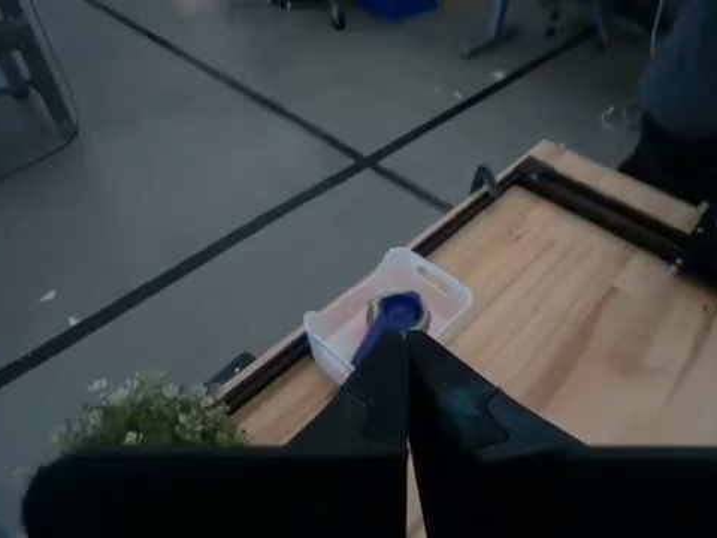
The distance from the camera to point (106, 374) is 5 feet.
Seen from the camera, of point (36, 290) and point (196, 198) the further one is point (196, 198).
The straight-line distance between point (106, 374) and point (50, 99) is 5 feet.
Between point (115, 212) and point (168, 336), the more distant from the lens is point (115, 212).
